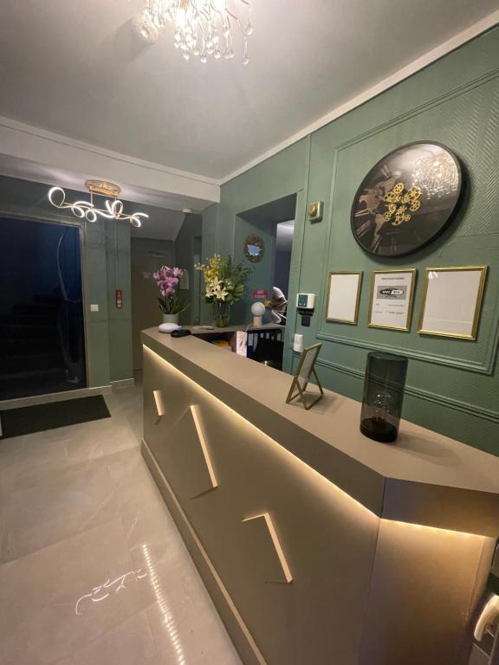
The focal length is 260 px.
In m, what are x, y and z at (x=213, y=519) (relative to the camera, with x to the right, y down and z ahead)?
(-0.18, 0.96, 1.35)

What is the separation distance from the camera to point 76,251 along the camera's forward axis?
3.50 meters

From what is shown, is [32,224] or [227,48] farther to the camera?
[32,224]

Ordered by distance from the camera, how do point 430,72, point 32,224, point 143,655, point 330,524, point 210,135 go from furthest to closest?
point 32,224
point 210,135
point 430,72
point 143,655
point 330,524

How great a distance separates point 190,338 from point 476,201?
1.86 metres

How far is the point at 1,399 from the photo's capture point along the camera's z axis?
3205 millimetres

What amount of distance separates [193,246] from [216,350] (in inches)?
119

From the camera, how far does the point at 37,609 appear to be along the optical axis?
129 centimetres

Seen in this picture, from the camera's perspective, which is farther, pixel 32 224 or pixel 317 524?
pixel 32 224

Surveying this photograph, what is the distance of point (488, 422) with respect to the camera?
1263 millimetres

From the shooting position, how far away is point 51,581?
1.41 metres

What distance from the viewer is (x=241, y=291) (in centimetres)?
250

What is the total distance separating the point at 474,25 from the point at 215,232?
252 cm

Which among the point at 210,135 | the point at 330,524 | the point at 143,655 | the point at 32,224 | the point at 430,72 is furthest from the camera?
the point at 32,224

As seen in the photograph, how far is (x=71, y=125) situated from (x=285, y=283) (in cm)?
620

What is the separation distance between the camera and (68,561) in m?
1.52

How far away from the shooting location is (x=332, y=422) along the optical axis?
816mm

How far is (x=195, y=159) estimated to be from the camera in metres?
2.66

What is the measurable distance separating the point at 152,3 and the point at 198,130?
105 centimetres

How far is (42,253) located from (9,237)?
33 cm

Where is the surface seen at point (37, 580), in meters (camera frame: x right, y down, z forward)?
(-1.14, 1.34, 1.41)

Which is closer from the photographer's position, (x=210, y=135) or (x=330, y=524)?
(x=330, y=524)

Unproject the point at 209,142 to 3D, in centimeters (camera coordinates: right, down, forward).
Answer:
(-36, -170, 234)
